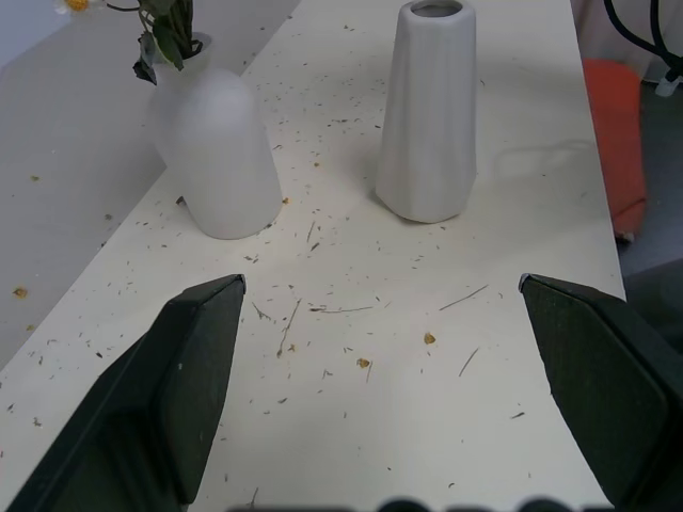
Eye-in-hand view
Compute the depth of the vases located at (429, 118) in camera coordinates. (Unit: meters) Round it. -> 0.25 m
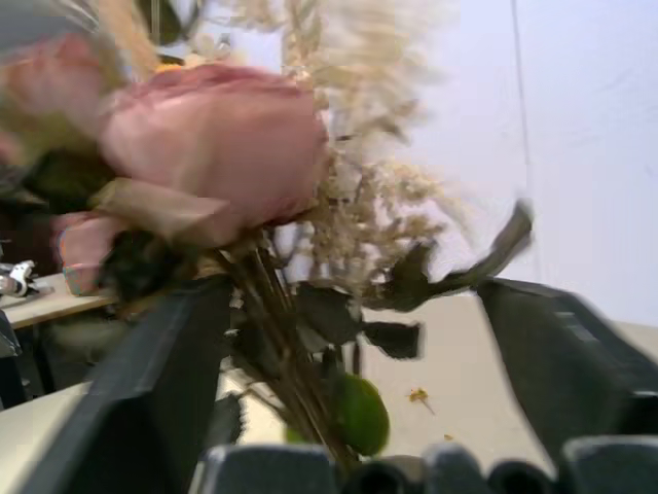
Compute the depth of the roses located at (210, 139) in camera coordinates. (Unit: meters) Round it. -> 0.09 m
